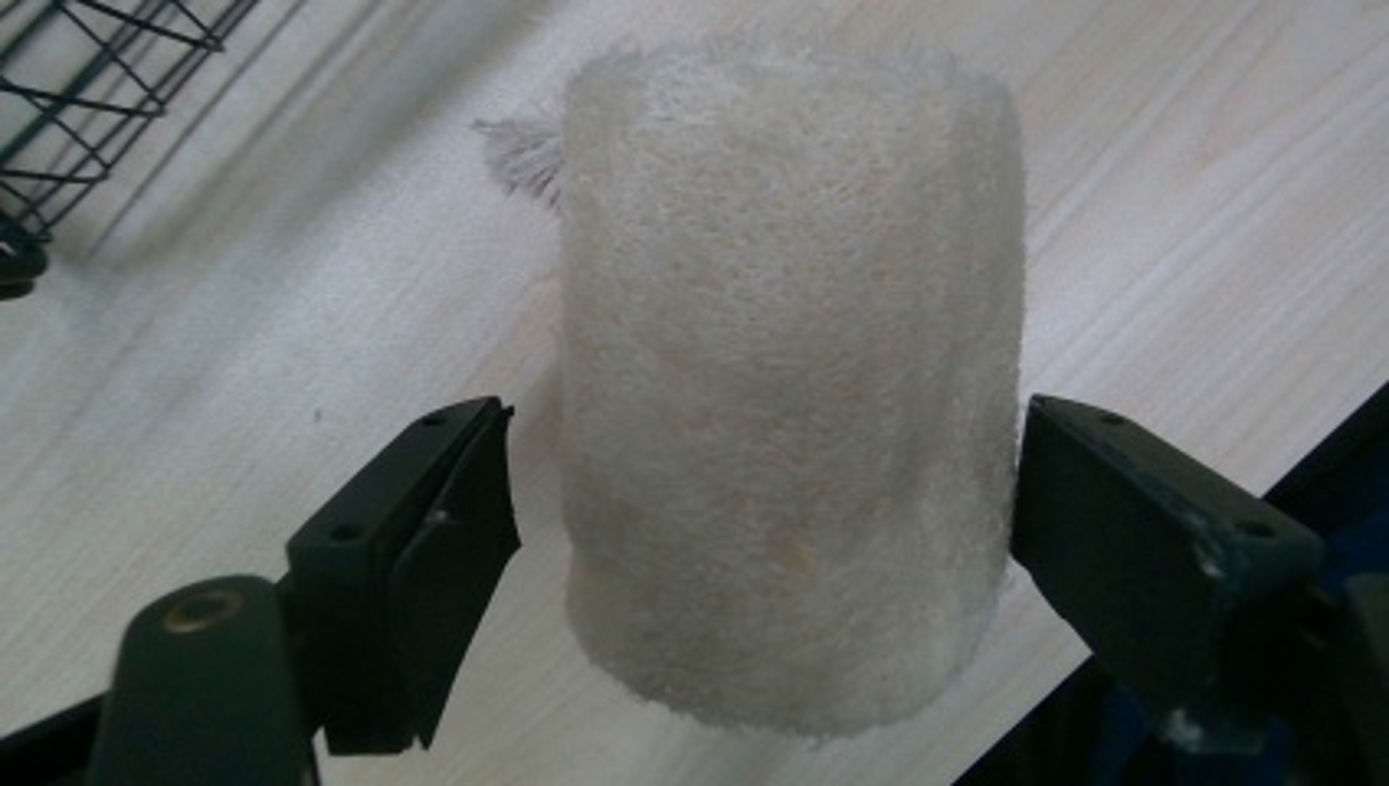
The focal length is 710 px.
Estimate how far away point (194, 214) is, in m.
0.119
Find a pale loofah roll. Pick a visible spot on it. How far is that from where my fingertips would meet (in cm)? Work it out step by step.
Where the fingertips would meet: at (755, 440), depth ≈ 11.4 cm
Pale loofah roll: at (784, 407), depth ≈ 6.5 cm
Ahead = object depth - fingertip depth = 6.5 - 11.4 = -4.9 cm
Right of the fingertips ≈ -0.1 cm
Down from the fingertips ≈ -0.6 cm
Straight-line distance = sqrt(ahead^2 + right^2 + down^2) = sqrt((-4.9)^2 + (-0.1)^2 + (-0.6)^2) = 4.9 cm
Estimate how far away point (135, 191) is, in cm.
11.7
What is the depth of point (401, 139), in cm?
12.0
